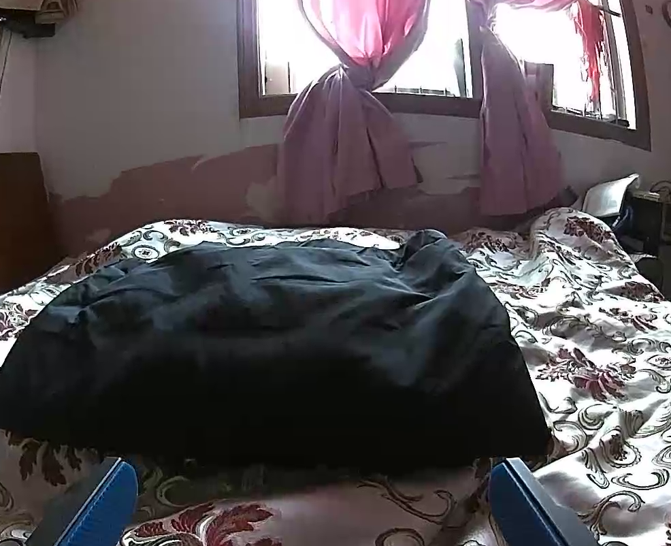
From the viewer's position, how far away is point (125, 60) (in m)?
1.383

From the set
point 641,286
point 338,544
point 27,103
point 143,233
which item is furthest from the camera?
point 27,103

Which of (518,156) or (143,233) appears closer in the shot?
(143,233)

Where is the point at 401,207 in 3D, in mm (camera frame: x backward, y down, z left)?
(-1508, -240, -241)

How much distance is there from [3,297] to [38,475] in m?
0.935

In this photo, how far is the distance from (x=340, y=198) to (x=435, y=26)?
820 millimetres

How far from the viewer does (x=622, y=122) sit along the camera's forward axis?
1.463 meters

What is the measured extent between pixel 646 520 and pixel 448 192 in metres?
1.350

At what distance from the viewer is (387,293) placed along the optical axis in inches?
14.92

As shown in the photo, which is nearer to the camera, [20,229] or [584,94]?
[20,229]

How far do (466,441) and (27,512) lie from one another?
0.409 metres

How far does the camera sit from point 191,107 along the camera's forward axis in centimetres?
144.2

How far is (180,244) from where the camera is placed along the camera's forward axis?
3.782ft

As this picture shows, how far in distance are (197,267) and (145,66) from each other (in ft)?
4.638

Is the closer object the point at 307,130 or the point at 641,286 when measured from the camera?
the point at 641,286

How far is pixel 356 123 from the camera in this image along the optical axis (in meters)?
1.392

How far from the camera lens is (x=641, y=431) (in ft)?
1.289

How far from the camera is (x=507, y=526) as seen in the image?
0.088m

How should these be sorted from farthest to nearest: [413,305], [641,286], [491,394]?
1. [641,286]
2. [413,305]
3. [491,394]

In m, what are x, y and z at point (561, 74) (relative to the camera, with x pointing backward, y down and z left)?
(-1.441, -0.872, -0.949)

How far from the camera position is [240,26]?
136.7 centimetres

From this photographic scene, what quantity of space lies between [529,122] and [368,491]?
4.959ft

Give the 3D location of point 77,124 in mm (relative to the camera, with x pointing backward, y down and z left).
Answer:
(-1427, -661, 1038)
